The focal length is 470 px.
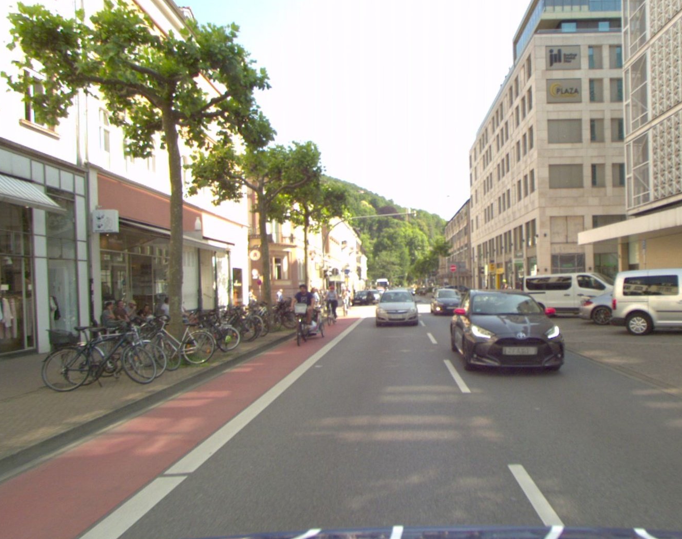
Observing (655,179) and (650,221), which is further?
(655,179)

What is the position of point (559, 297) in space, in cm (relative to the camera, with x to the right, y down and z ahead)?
(948, 120, 1916)

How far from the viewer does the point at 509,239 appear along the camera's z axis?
55491 mm

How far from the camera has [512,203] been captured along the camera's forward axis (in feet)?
176

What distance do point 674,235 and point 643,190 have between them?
9.62 ft

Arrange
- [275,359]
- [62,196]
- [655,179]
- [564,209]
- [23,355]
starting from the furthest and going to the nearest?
[564,209]
[655,179]
[62,196]
[23,355]
[275,359]

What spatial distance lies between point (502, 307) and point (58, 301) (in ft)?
41.0

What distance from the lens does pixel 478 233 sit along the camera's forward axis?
76.4 m

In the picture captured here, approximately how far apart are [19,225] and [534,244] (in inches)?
1664

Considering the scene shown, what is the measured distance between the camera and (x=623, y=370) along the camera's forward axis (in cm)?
822

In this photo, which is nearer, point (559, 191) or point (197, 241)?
point (197, 241)

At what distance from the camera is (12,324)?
12.9m

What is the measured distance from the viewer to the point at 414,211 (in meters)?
30.7

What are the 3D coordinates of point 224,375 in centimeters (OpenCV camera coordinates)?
(-235, 223, 1016)

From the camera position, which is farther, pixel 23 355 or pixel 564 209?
pixel 564 209

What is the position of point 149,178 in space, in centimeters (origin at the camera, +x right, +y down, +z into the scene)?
(-755, -363, 2055)

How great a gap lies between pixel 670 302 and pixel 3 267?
61.7 ft

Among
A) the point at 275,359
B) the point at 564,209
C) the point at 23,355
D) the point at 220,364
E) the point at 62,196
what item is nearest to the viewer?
the point at 220,364

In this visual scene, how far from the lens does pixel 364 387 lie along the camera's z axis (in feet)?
26.1

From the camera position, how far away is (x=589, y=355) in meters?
9.91

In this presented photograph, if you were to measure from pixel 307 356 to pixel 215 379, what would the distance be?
9.16 feet

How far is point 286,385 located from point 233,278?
20.9 meters

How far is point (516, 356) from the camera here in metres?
8.23
